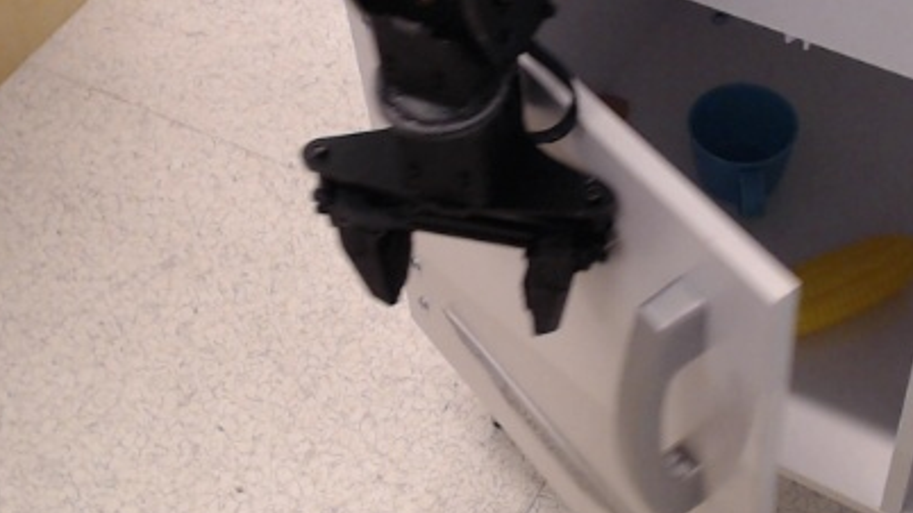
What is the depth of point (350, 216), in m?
0.45
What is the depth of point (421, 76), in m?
0.39
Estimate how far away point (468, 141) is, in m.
0.41
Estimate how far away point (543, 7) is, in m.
0.41
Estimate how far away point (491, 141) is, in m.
0.42
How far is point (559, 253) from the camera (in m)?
0.44
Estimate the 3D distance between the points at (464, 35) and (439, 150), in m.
0.05
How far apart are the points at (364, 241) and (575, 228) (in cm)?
7.2
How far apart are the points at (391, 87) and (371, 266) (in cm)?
9.2
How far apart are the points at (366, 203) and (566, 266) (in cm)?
7.0
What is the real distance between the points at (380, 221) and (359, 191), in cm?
1.4
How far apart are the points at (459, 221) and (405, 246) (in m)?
0.05
